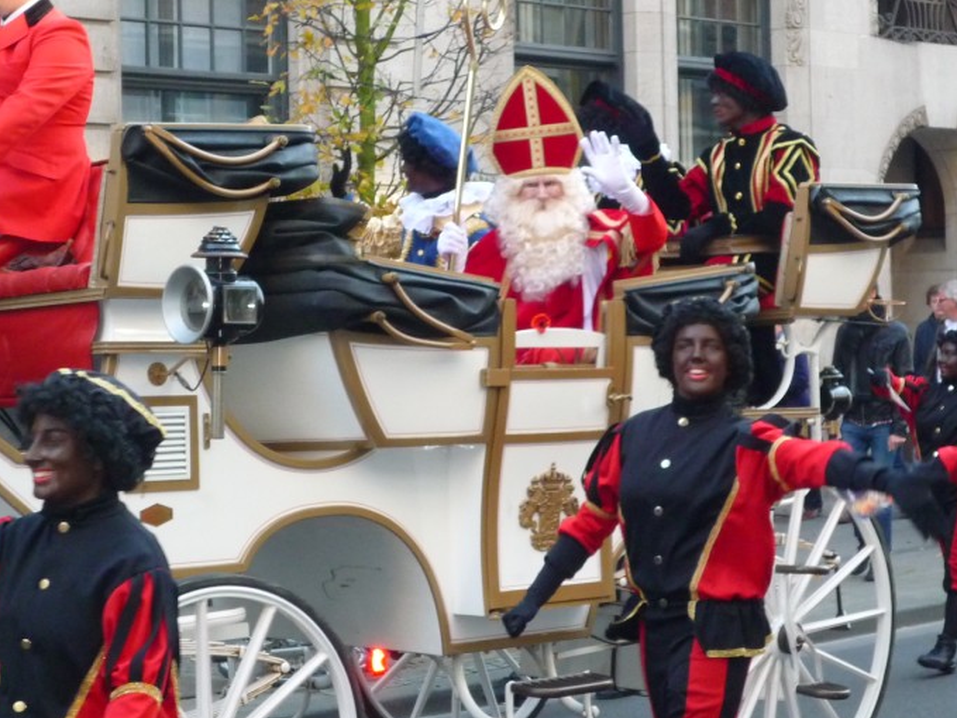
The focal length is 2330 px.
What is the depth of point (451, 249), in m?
7.450
